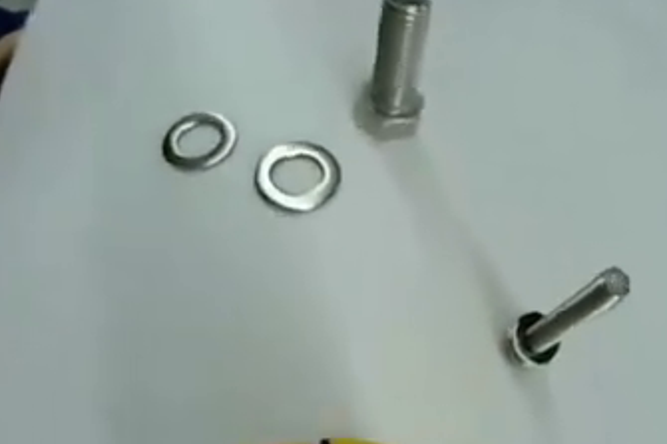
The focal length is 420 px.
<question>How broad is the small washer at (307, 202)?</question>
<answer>Approx. 3.6 centimeters.</answer>
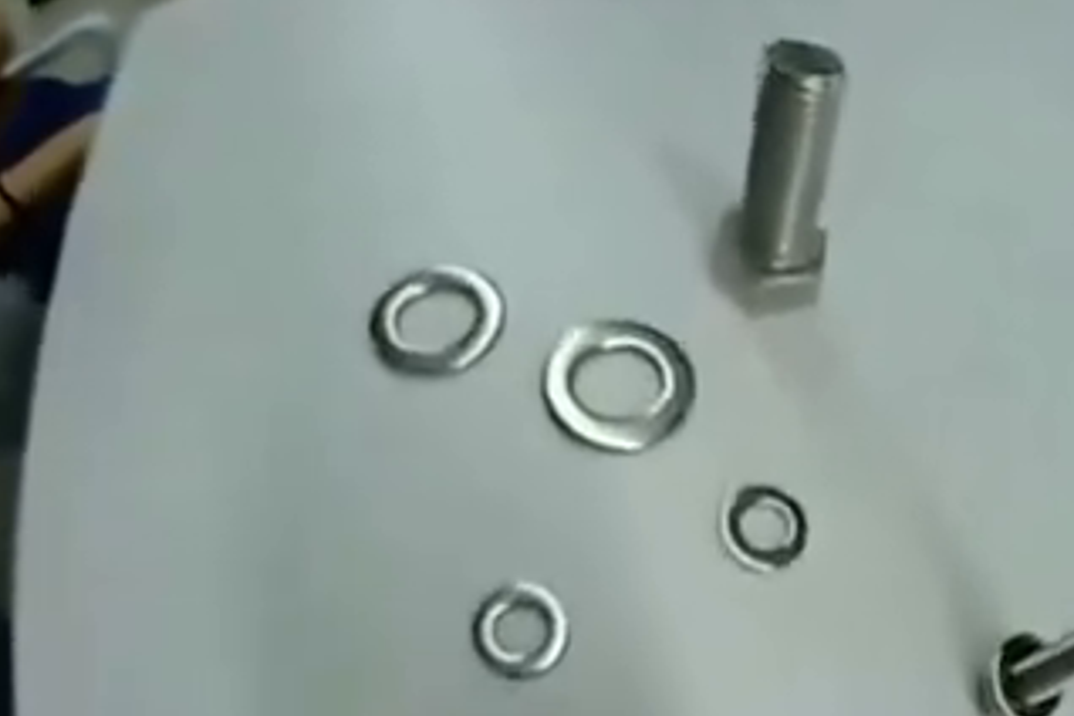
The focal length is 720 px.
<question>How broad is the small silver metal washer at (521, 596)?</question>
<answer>Approx. 1.9 centimeters.</answer>
